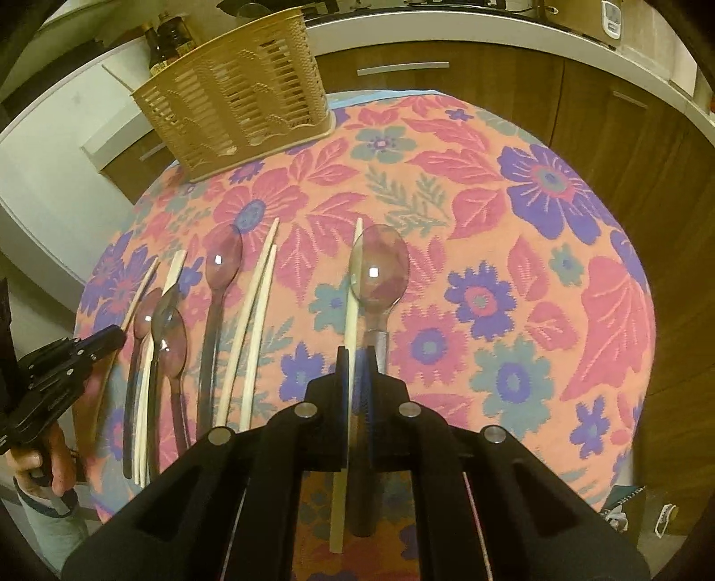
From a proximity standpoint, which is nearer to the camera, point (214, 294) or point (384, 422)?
point (384, 422)

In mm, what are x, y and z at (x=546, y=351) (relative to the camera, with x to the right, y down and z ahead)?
(103, 33, 119)

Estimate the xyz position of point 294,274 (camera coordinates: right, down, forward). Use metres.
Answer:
(-0.040, -0.011, 0.175)

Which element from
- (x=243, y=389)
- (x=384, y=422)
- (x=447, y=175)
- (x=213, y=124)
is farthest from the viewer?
(x=213, y=124)

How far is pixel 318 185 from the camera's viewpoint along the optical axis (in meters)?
0.213

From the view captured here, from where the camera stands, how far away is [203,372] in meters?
0.153

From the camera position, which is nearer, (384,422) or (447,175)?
(384,422)

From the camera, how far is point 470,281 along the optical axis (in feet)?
0.486

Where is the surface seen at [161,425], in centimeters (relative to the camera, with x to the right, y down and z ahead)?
(-13.7, 9.5, 14.0)

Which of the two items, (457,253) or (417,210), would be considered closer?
(457,253)

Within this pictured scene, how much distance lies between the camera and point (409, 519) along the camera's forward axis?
96 millimetres

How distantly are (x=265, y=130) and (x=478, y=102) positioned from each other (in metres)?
0.373

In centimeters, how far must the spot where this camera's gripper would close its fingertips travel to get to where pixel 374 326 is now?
2.6

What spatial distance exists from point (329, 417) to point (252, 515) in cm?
4.1

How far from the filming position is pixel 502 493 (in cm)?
4.4

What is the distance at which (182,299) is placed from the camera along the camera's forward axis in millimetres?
188

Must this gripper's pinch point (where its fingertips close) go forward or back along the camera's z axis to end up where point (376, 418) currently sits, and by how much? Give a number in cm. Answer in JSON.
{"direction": "back", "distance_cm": 5.3}

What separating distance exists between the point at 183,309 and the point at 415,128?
263mm

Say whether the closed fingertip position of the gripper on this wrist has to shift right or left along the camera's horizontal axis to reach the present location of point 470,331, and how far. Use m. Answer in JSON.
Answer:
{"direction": "right", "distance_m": 0.059}

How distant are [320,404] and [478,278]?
4.48 inches

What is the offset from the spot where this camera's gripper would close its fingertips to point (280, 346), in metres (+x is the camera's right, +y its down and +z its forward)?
(-0.045, -0.004, 0.024)

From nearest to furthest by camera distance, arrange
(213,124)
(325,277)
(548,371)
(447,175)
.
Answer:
(548,371)
(325,277)
(447,175)
(213,124)

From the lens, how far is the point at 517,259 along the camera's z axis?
148mm

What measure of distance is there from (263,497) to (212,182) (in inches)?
12.17

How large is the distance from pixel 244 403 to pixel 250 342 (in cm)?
3.8

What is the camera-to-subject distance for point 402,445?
0.067 m

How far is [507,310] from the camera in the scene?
0.444ft
